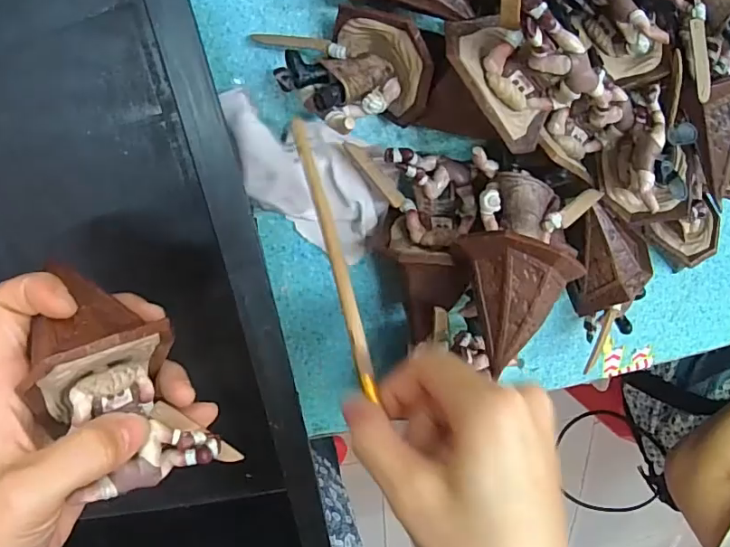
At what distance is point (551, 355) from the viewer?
39.0 centimetres

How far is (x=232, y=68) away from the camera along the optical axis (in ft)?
0.951

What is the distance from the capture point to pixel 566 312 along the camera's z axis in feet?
1.258

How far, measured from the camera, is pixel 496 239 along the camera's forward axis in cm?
25.1

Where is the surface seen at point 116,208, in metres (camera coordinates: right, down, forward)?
(-0.136, -0.040, 0.291)

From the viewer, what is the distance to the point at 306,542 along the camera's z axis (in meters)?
0.295

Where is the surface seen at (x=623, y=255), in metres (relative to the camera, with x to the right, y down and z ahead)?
(0.156, -0.016, 0.308)

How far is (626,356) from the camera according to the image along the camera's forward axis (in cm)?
40.3

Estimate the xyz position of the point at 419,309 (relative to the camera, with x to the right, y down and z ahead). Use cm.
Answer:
(3.1, 1.9, 31.5)

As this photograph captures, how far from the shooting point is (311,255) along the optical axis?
335mm

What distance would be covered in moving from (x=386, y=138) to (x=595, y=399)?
0.736 meters

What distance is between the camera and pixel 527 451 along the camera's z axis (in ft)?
0.604

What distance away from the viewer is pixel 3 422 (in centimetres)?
16.8
